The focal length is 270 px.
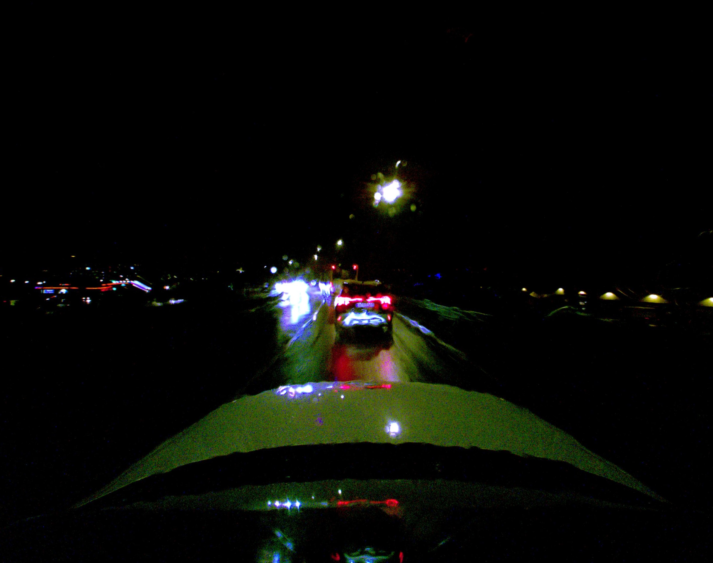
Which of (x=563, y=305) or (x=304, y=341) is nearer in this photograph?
(x=304, y=341)

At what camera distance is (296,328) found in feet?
29.0

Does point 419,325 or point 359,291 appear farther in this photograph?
point 419,325

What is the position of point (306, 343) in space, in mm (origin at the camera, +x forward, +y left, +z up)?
(6669, 1368, -1565)

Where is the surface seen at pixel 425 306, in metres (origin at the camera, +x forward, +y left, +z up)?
(9.83, -2.37, -0.97)

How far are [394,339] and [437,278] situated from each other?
53.2m

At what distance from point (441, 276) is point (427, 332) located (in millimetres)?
53614

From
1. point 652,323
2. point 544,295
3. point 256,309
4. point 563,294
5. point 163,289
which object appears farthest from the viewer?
point 256,309

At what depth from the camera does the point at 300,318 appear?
11.1m

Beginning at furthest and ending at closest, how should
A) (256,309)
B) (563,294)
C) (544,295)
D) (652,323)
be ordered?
(256,309), (544,295), (563,294), (652,323)

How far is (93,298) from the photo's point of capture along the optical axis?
924cm

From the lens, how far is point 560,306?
24.1 feet

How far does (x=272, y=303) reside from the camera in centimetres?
1971

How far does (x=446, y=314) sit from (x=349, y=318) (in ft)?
9.53

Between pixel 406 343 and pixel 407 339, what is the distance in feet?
1.35

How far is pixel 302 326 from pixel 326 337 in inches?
81.3

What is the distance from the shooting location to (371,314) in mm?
7117

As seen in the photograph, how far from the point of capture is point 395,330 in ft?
23.7

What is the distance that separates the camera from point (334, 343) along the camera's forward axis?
23.3 ft

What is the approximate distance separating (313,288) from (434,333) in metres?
54.9

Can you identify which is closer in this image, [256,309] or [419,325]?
[419,325]

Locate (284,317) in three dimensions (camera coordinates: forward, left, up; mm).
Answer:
(11803, 3403, -1638)

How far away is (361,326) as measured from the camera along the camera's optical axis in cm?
712
